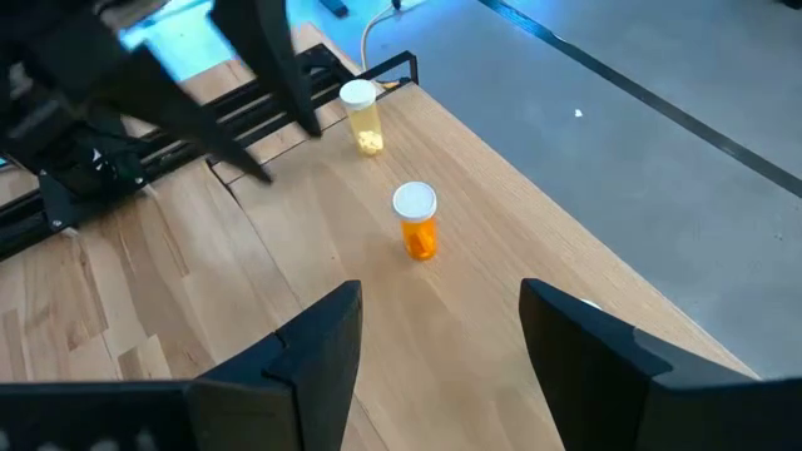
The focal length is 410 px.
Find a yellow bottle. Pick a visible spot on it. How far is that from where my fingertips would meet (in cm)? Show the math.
Where the fingertips would meet: pixel (448, 294), depth ≈ 10.9 cm
Yellow bottle: pixel (361, 113), depth ≈ 31.4 cm
Ahead = object depth − fingertip depth = 31.4 − 10.9 = 20.5 cm
Right of the fingertips ≈ -4.8 cm
Down from the fingertips ≈ -10.6 cm
Distance = √(ahead² + right² + down²) = √(20.5² + (-4.8)² + (-10.6)²) = 23.6 cm
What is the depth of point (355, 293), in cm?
9.6
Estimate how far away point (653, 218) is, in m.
1.403
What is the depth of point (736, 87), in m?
1.676
